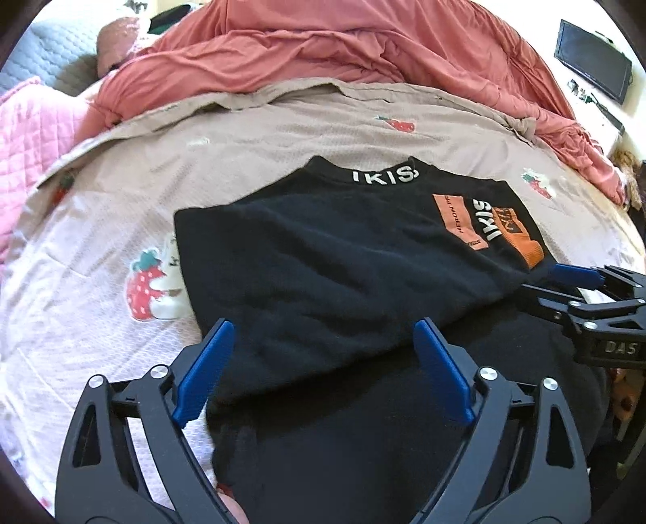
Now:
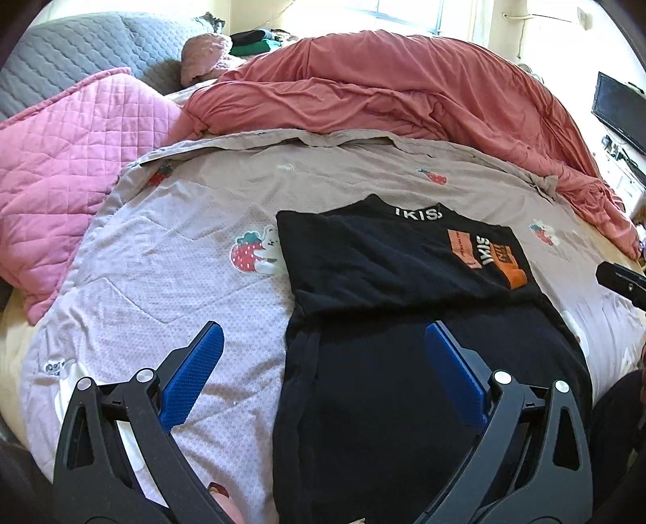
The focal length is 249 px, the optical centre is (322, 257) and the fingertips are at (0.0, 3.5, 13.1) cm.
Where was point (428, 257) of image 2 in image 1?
[412, 246]
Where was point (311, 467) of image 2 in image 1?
out of view
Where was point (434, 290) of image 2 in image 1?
[432, 308]
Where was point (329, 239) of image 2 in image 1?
[247, 245]
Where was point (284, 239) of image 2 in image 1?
[181, 256]
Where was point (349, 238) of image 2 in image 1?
[279, 237]
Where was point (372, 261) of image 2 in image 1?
[320, 275]
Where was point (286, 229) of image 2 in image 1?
[183, 239]
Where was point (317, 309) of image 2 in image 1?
[242, 384]
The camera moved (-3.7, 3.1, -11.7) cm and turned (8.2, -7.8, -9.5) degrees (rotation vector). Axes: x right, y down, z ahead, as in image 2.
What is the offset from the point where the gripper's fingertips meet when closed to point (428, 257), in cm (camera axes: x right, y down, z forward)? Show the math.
In image 1: (412, 246)
Lens distortion: small
Corrected for the turn = (412, 246) rotated by (-8.2, 7.8, 9.5) degrees = (451, 301)
Parallax in y = 301 - 257 = 44 px
Pixels from centre = 301 - 257 = 44 px
Depth = (focal length * move down - pixels from centre * move ahead) / parallax = (249 * 3.1 - 44 * (-11.7)) / 44 = (771.9 - (-514.8)) / 44 = 1286.7 / 44 = 29.2 cm
Right of the camera ≈ 13.3 cm
Down from the camera ≈ 0.0 cm
From the fingertips = (right, down, depth) - fingertips = (13.3, 0.0, 29.2) - (0.0, 3.5, 13.1) = (13.3, -3.5, 16.1) cm
Is that point where the fingertips would close? no
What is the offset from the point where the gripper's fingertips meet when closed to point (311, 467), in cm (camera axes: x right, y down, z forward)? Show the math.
In image 1: out of view, so can't triangulate
Depth by eye ≈ 13.2 cm
Right of the camera ≈ -0.8 cm
Down from the camera ≈ 15.2 cm
From the fingertips = (right, down, depth) - fingertips = (-0.8, 15.2, 13.2) - (0.0, 3.5, 13.1) = (-0.8, 11.7, 0.1) cm
Is that point where the fingertips would close? no
